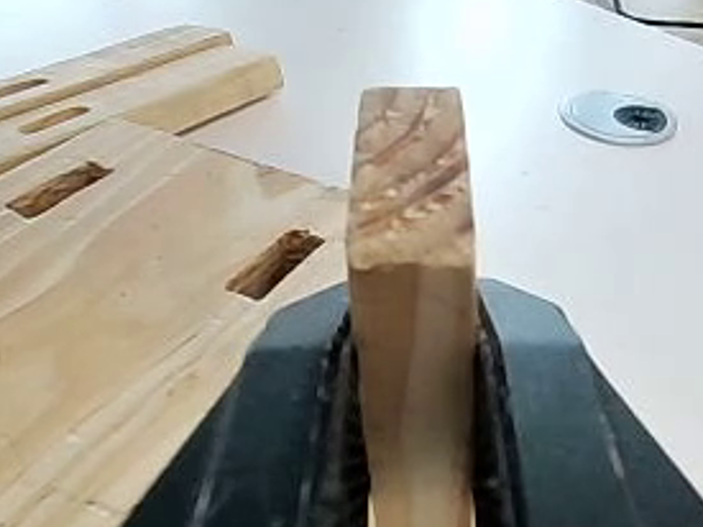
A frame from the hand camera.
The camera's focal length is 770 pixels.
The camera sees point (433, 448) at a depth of 0.086 m.
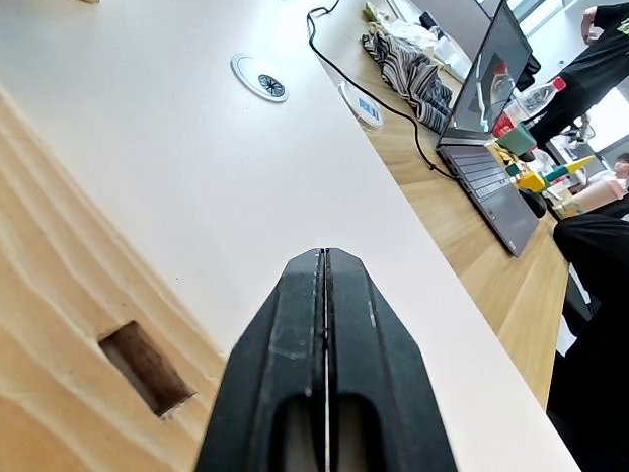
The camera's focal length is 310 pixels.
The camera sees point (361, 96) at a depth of 0.519 m.
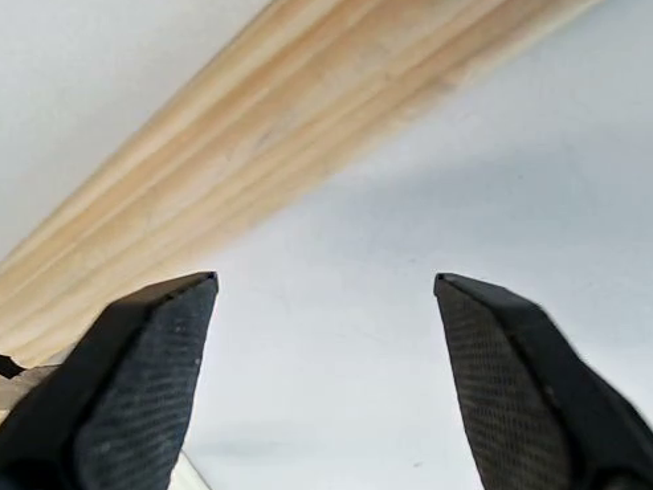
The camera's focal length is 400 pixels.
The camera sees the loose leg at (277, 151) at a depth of 0.118 m.
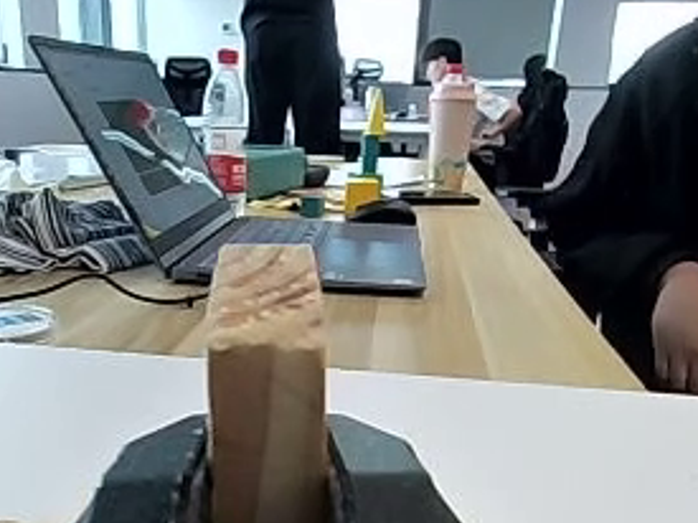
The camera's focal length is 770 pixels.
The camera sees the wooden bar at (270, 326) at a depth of 0.082 m.
